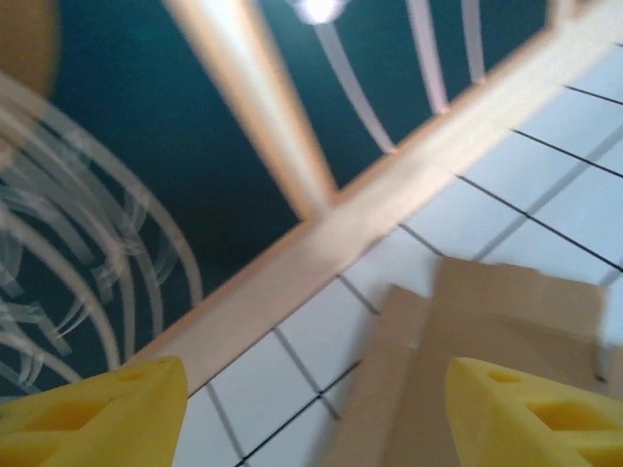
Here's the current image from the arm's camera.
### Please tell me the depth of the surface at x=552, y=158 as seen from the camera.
The camera is 458 millimetres from the surface at x=552, y=158.

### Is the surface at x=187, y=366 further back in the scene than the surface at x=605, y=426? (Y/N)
Y

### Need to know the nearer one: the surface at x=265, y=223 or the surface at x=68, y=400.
The surface at x=68, y=400 is closer.

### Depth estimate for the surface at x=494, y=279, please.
399 millimetres, roughly.

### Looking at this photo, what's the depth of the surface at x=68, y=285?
Maybe 286 millimetres.

